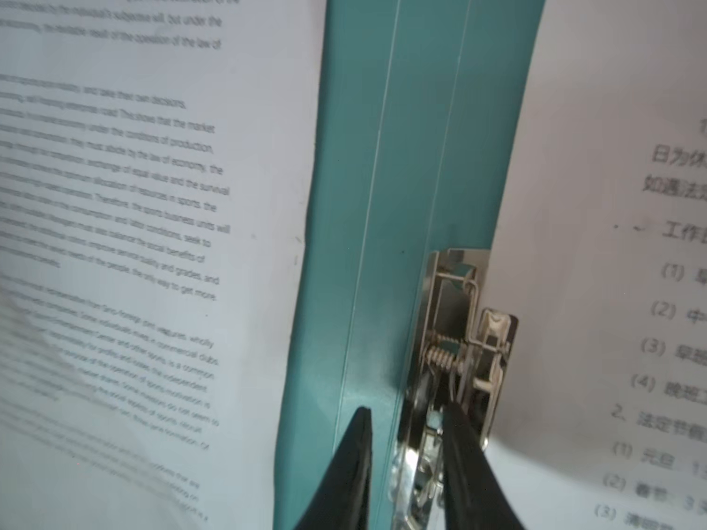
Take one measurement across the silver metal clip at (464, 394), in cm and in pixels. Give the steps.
Actual size: about 2.7 cm
Edge pixels: (407, 384), (497, 400)
Size in pixels = sqrt((497 - 407)^2 + (400 - 384)^2) = 91 px
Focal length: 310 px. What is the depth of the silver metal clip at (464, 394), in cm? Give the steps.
Depth = focal length * actual size / size in pixels = 310 * 2.7 / 91 = 9.2 cm
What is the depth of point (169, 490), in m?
0.14
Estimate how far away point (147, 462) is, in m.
0.15
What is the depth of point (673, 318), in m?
0.08
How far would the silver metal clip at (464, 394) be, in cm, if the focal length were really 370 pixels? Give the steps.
Depth = focal length * actual size / size in pixels = 370 * 2.7 / 91 = 11.0 cm
